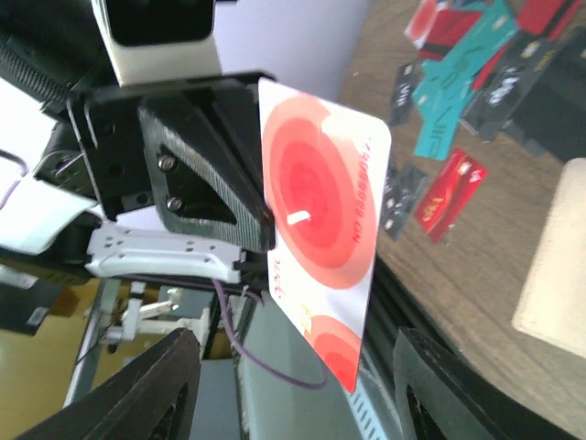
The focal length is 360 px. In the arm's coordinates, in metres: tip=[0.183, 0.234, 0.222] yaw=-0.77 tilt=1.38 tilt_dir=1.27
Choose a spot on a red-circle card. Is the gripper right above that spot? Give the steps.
Red-circle card: at (326, 150)
Where the gripper would land: (353, 356)
Error right in the image ≈ 0.037 m, after correcting for the viewing angle (in raw pixels, the point is left of the landing spot)
Error up in the image ≈ 0.036 m
Image right, in the arm's axes = (cos(yaw), sin(yaw)) = (cos(-0.77), sin(-0.77)) = (0.718, -0.696)
Image up, in the arm's axes = (-sin(yaw), cos(yaw)) = (0.696, 0.718)
Move = error right × image right + error up × image up = 0.037 × (0.718, -0.696) + 0.036 × (0.696, 0.718) = (0.052, 0.000) m
Goal = tip + move = (0.183, 0.234) + (0.052, 0.000) = (0.235, 0.234) m
Length of the move = √(0.052² + 0.000²) = 0.052 m
Lined up (within 0.02 m)? 0.052 ≥ 0.02, so no
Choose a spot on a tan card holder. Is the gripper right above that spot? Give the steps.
Tan card holder: at (550, 313)
Where the gripper would land: (353, 356)
Error right in the image ≈ -0.051 m, after correcting for the viewing angle (in raw pixels, the point is right of the landing spot)
Error up in the image ≈ 0.059 m
Image right, in the arm's axes = (cos(yaw), sin(yaw)) = (cos(-0.77), sin(-0.77)) = (0.718, -0.696)
Image up, in the arm's axes = (-sin(yaw), cos(yaw)) = (0.696, 0.718)
Move = error right × image right + error up × image up = -0.051 × (0.718, -0.696) + 0.059 × (0.696, 0.718) = (0.004, 0.078) m
Goal = tip + move = (0.183, 0.234) + (0.004, 0.078) = (0.187, 0.312) m
Length of the move = √(0.004² + 0.078²) = 0.078 m
Lined up (within 0.02 m)? 0.078 ≥ 0.02, so no
